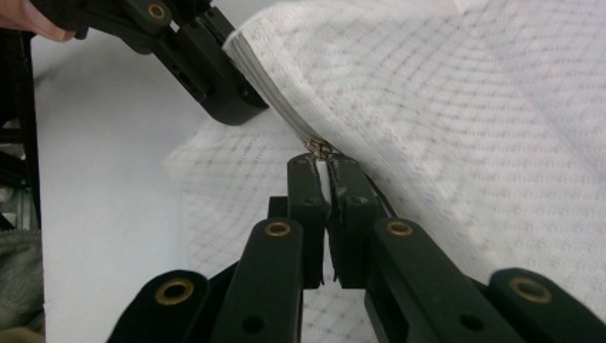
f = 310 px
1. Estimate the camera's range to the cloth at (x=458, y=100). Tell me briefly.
Looks like 14 centimetres.
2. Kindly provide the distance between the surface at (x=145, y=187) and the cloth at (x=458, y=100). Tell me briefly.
My estimate is 16 centimetres.
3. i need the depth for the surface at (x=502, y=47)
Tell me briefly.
That's 14 centimetres.
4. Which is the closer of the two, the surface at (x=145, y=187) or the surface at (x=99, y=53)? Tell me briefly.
The surface at (x=145, y=187), it seems.
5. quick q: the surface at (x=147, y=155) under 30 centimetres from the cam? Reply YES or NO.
YES
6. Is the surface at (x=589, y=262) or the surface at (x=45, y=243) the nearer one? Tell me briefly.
The surface at (x=589, y=262) is closest.
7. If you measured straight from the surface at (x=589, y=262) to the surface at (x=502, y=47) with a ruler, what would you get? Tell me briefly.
Straight line: 10 centimetres.
